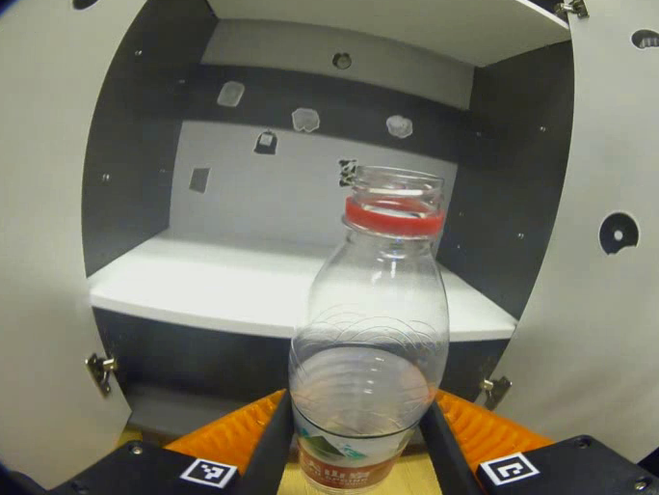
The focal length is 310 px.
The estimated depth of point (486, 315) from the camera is 32.8cm.
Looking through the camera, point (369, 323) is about 8.8cm away.
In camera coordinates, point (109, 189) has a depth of 25.8cm.
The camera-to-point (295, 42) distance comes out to 41.3cm.
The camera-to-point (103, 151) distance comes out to 22.6cm.
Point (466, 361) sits 33.4cm from the camera.
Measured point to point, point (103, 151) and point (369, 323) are 30.1cm apart.
